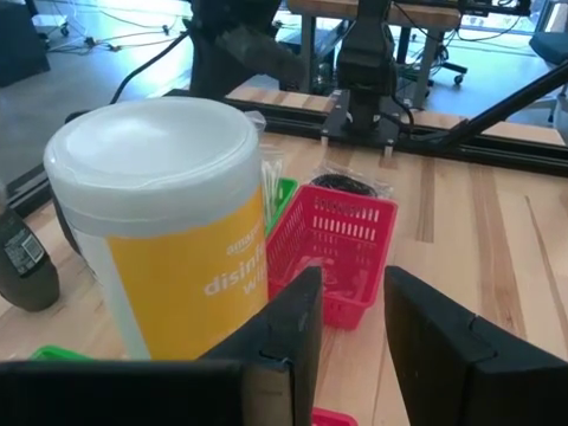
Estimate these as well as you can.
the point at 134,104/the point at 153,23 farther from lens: the point at 153,23
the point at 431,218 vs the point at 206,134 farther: the point at 431,218
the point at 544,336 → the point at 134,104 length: 15.8 inches
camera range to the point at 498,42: 147.9 inches
